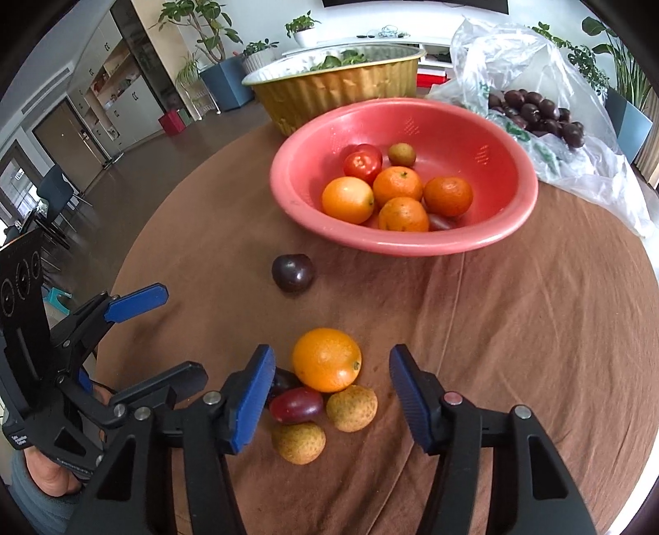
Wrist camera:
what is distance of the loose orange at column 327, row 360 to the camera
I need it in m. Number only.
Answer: 0.121
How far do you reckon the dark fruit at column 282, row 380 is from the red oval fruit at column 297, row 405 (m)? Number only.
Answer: 0.020
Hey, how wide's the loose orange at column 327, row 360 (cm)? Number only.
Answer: 3.6
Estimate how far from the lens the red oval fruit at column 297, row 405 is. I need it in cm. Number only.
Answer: 11.4
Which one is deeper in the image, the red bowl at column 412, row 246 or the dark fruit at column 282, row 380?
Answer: dark fruit
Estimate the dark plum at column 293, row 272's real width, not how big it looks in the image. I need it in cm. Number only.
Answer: 3.0
